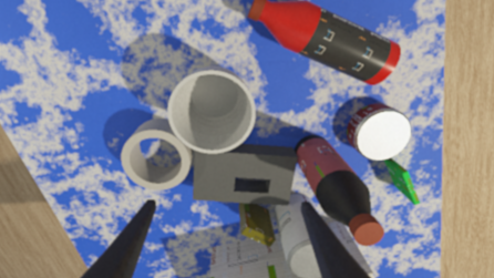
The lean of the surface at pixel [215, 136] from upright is 5 degrees.
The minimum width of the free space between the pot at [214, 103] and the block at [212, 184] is 3 centimeters.
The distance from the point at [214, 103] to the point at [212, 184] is 13 centimeters.
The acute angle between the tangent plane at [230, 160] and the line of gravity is 90 degrees.
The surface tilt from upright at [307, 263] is 90 degrees.
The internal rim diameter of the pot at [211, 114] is 10 centimeters.
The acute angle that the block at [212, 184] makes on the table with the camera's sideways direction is 6 degrees.
